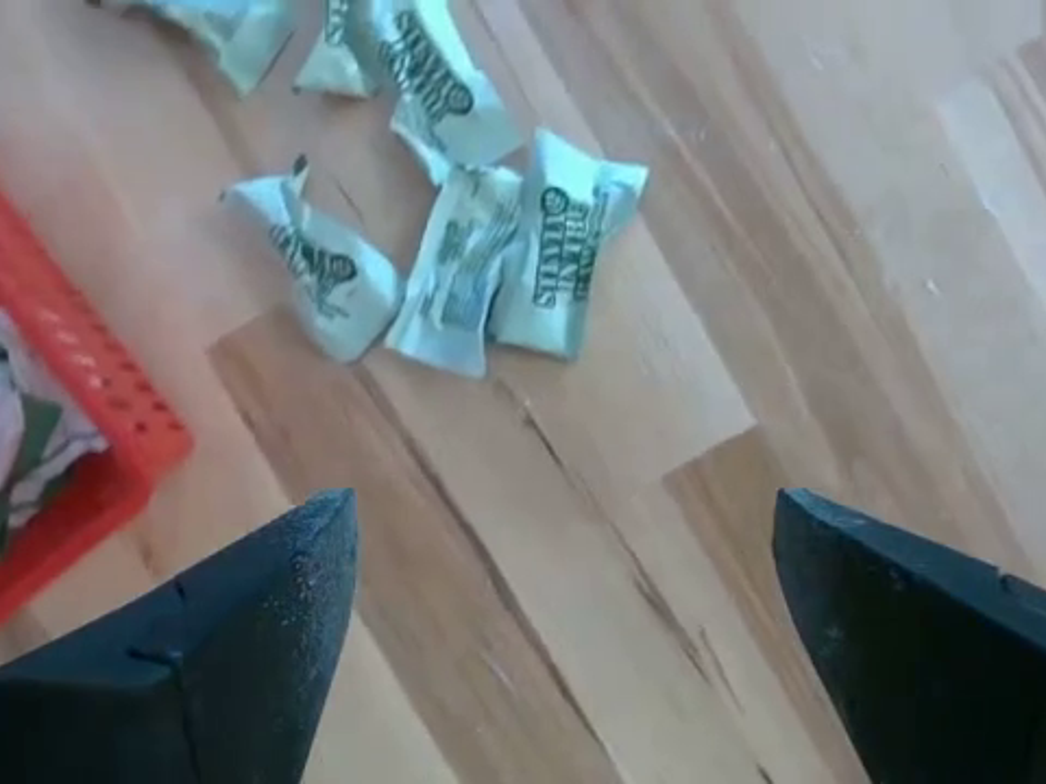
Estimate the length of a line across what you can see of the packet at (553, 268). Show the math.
Actual span ≈ 5.7 cm
Opposite edges: (528, 346), (591, 158)
Span in the image = √((591 − 528)² + (346 − 158)²) = 198 px
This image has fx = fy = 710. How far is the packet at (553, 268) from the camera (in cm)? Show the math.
Depth = focal length × actual span / span in the image = 710 × 5.7 / 198 = 20.4 cm
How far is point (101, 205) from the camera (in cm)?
21.0
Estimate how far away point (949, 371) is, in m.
0.205
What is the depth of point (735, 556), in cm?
20.9
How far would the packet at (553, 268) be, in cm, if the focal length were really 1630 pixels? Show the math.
Depth = focal length × actual span / span in the image = 1630 × 5.7 / 198 = 46.9 cm
